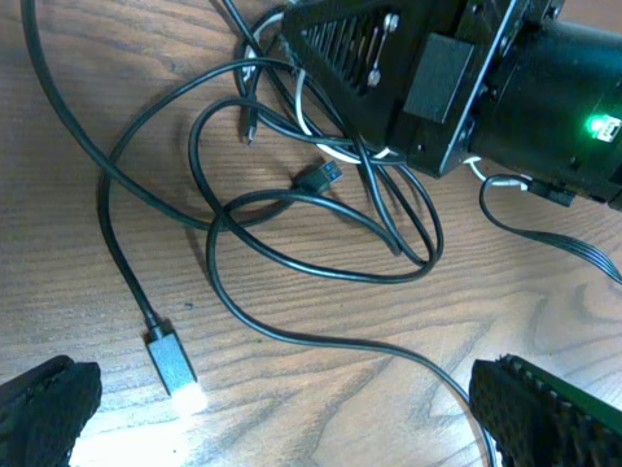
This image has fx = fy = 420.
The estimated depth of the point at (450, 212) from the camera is 340 millimeters.
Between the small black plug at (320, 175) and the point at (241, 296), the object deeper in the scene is the small black plug at (320, 175).
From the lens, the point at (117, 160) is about 202 millimeters away.
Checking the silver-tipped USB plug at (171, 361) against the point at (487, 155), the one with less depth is the point at (487, 155).
